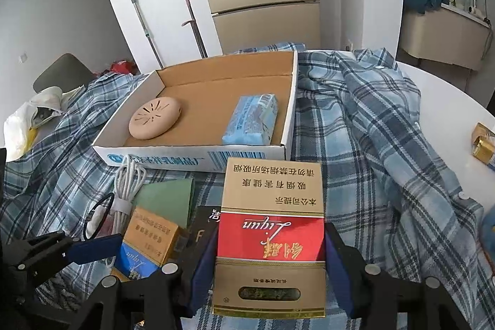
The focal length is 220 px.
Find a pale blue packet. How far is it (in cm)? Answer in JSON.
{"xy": [252, 122], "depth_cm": 19.8}
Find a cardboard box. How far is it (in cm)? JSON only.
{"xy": [209, 87], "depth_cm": 30.4}
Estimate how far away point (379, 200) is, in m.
0.162
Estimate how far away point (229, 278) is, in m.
0.096
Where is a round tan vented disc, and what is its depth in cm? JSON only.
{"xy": [158, 114], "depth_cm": 25.9}
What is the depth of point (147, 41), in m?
1.318
